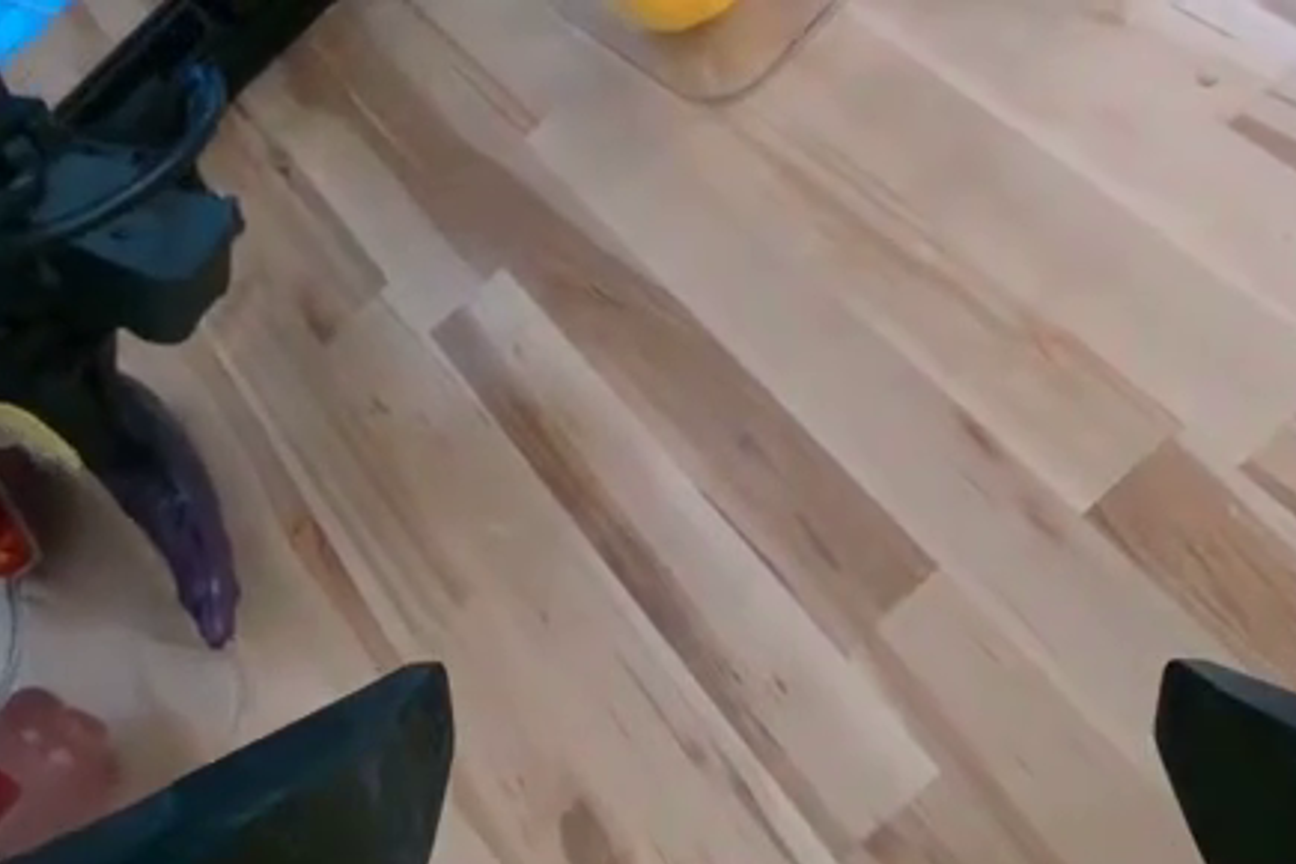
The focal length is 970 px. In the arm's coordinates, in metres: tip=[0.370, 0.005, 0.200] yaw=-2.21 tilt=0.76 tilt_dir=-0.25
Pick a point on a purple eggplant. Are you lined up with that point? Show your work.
Purple eggplant: at (162, 490)
Spot straight below the gripper: (1004, 805)
Error right in the picture ≈ -0.329 m
Error up in the picture ≈ 0.133 m
Picture right, in the arm's axes = (cos(yaw), sin(yaw)) = (cos(-2.21), sin(-2.21)) = (-0.597, -0.803)
Picture up, in the arm's axes = (-sin(yaw), cos(yaw)) = (0.803, -0.597)
Move = error right × picture right + error up × picture up = -0.329 × (-0.597, -0.803) + 0.133 × (0.803, -0.597) = (0.303, 0.185) m
Goal = tip + move = (0.370, 0.005) + (0.303, 0.185) = (0.673, 0.190) m
Distance to move = √(0.303² + 0.185²) = 0.355 m
Lined up (within 0.02 m)? 0.355 ≥ 0.02, so no
